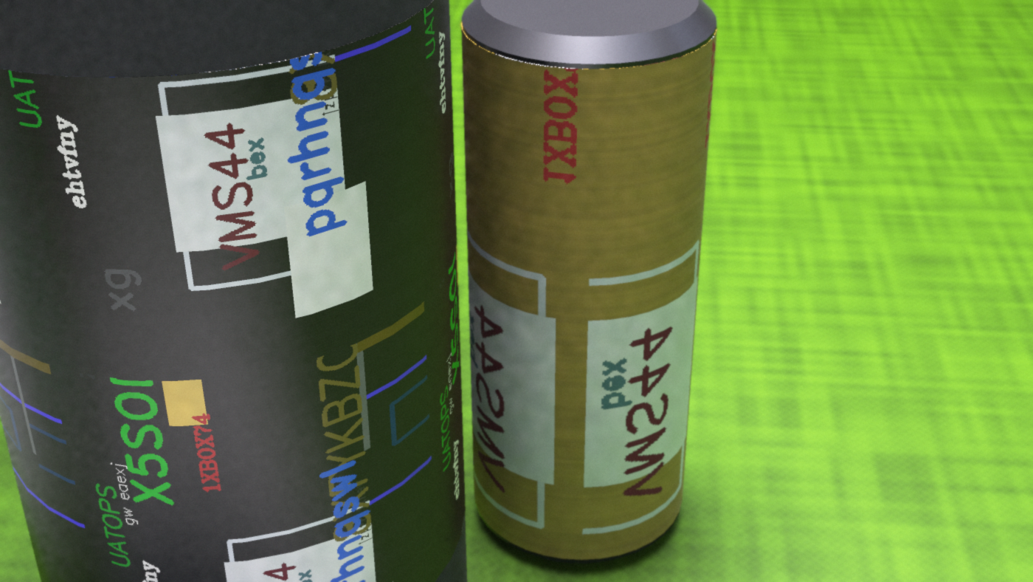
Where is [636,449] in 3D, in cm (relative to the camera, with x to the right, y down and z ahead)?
(2.7, 3.6, 30.9)

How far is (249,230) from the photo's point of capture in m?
0.20

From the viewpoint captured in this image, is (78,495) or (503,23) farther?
(503,23)

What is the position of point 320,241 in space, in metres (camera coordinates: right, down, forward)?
(-0.030, -0.008, 0.210)

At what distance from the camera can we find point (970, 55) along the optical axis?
61.8cm

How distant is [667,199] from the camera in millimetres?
279

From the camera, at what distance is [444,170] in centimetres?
23.3

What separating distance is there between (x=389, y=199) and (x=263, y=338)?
0.098ft

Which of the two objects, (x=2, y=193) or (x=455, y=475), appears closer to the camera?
(x=2, y=193)

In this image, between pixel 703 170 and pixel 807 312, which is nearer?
pixel 703 170

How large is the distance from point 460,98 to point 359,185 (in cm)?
37.3

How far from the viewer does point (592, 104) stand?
263 millimetres

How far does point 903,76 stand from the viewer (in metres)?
0.60

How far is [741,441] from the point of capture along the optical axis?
370mm

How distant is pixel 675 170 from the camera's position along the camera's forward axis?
10.91 inches

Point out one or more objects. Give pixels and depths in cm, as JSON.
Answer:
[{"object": "can", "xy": [584, 264], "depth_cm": 28.1}]

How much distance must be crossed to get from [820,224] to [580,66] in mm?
240

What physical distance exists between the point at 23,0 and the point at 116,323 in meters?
0.05
